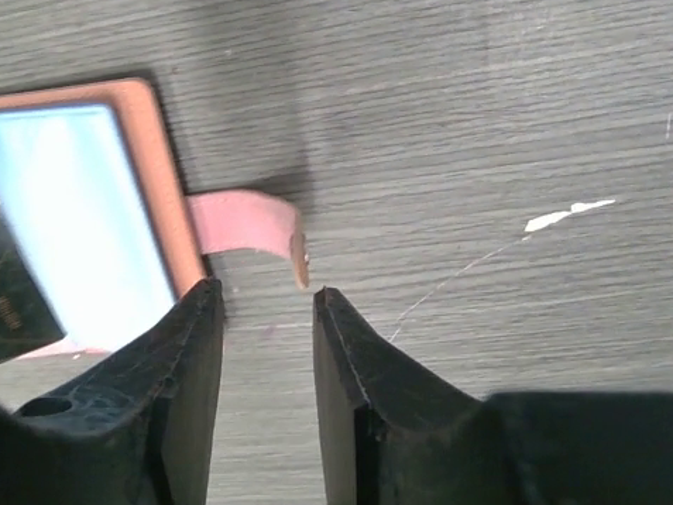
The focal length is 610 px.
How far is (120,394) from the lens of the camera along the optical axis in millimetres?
78

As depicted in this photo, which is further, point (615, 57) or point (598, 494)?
point (615, 57)

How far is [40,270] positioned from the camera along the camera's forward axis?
20.0 cm

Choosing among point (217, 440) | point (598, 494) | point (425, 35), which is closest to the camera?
point (598, 494)

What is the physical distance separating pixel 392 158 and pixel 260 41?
0.052 m

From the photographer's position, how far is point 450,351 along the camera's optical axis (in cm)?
23.2

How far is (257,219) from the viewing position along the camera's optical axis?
0.197m

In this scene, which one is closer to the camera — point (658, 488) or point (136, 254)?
point (658, 488)

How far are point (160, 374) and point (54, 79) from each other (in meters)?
0.122

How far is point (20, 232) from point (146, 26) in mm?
82

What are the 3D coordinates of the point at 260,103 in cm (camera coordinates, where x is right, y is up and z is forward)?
(-2.3, 4.3, 17.5)

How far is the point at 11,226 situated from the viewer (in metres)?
0.190

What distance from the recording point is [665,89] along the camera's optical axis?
0.174 meters

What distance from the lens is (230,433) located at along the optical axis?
26.2 cm

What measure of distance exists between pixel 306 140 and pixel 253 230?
1.44 inches

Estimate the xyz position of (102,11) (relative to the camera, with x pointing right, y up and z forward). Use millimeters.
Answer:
(-64, 66, 159)

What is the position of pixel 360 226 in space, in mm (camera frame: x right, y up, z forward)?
(7, 9, 200)

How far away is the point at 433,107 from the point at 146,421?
0.134 m

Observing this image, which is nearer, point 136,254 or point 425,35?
point 425,35

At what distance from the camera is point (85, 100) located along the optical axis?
17.2 cm

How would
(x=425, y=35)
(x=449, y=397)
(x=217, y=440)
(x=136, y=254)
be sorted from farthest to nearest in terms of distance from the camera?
(x=217, y=440), (x=136, y=254), (x=425, y=35), (x=449, y=397)

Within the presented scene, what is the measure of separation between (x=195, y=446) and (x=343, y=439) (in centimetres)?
3.0

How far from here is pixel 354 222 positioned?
19.9cm
